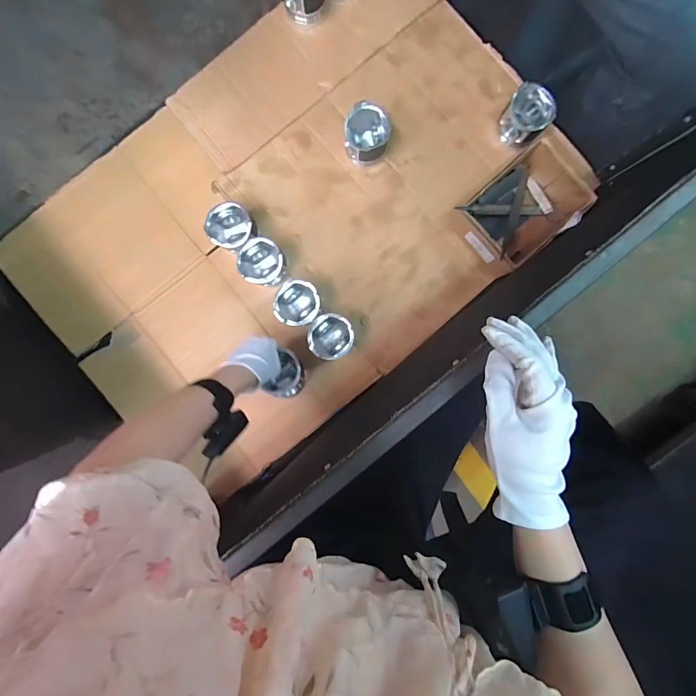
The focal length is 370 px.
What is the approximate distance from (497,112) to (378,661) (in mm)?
852

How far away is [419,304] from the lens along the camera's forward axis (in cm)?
74.5

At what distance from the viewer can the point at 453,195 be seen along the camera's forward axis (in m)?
0.731

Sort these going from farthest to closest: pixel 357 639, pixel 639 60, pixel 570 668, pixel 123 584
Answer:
pixel 639 60, pixel 570 668, pixel 357 639, pixel 123 584

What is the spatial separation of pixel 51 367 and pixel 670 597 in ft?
3.755

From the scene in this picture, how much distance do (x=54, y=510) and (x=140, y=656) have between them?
0.404ft

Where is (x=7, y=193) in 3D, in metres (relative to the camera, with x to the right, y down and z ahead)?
(-0.611, -0.278, 0.663)

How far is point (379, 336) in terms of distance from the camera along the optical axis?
751 mm

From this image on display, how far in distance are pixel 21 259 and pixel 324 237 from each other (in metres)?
0.605

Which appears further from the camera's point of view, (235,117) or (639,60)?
(235,117)

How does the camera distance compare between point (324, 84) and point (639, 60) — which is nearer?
point (639, 60)

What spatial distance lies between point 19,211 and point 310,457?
0.724 m

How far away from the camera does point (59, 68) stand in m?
0.550

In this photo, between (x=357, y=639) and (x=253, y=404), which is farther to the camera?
(x=253, y=404)

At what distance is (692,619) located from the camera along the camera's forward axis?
52.9 cm

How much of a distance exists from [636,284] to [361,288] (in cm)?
85.8

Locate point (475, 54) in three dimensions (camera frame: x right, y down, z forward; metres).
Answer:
(0.244, -0.564, 0.709)

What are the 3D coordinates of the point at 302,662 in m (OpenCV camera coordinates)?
(-0.024, 0.171, 0.200)

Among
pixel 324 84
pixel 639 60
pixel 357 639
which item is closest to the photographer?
pixel 357 639

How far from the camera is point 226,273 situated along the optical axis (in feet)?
2.361

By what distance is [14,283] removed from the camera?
747 millimetres

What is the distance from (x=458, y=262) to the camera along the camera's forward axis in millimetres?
737

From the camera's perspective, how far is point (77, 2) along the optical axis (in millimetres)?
505
